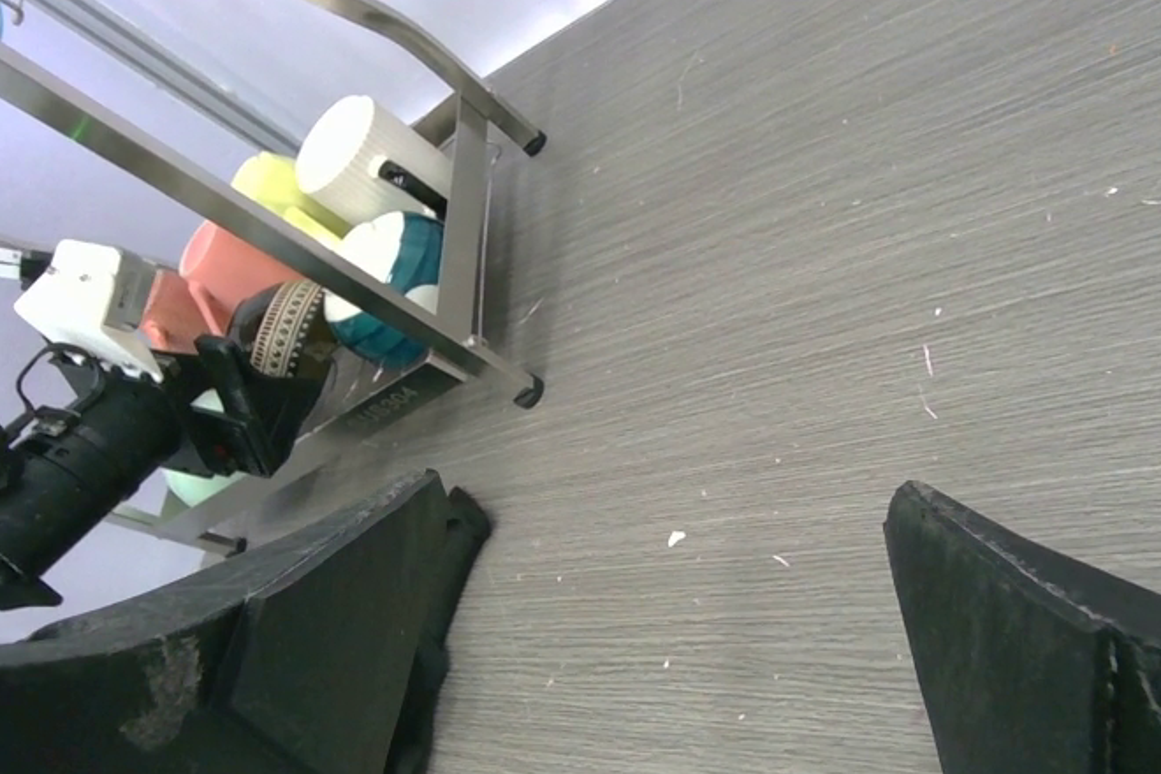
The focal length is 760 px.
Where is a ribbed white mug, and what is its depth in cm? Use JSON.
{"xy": [357, 139], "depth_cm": 53.1}
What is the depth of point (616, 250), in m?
0.53
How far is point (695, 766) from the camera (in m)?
0.34
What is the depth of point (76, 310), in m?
0.38
